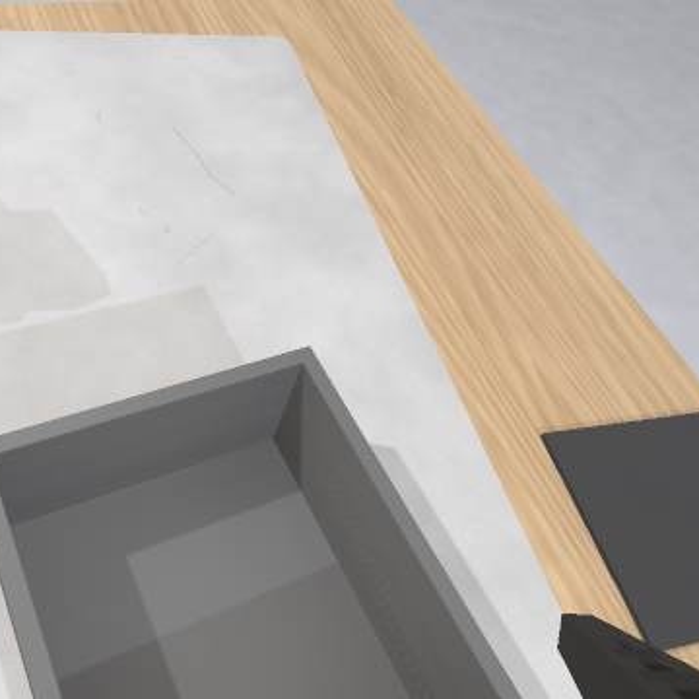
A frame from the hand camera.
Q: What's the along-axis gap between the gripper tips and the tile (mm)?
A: 158
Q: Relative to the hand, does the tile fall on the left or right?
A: right
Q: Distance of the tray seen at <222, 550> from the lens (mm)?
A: 233
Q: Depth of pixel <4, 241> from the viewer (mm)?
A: 296
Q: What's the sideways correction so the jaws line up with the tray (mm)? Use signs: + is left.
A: 9
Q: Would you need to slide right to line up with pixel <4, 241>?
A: no
